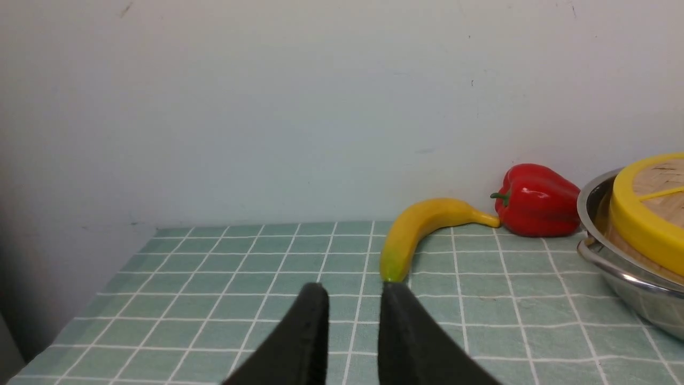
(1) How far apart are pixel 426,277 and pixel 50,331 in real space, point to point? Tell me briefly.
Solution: Going straight from pixel 426,277 to pixel 50,331 covers 56.3cm.
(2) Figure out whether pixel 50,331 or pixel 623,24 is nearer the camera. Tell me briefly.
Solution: Looking at pixel 623,24 and pixel 50,331, what sits nearer the lens is pixel 623,24.
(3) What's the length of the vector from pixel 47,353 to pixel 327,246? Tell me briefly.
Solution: The segment joining pixel 47,353 and pixel 327,246 has a length of 28.5cm.
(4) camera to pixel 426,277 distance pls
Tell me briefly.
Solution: Pixel 426,277 sits 48.0cm from the camera.
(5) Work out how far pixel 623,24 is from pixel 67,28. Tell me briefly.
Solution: The distance separating pixel 623,24 and pixel 67,28 is roughly 56.5cm.
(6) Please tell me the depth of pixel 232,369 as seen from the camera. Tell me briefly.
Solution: Relative to the camera, pixel 232,369 sits at a depth of 39.2cm.
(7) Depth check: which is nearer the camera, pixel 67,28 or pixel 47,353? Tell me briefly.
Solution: Of pixel 47,353 and pixel 67,28, the one nearer the lens is pixel 47,353.
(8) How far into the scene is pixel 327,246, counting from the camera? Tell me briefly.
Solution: The distance between the lens and pixel 327,246 is 55.2cm.
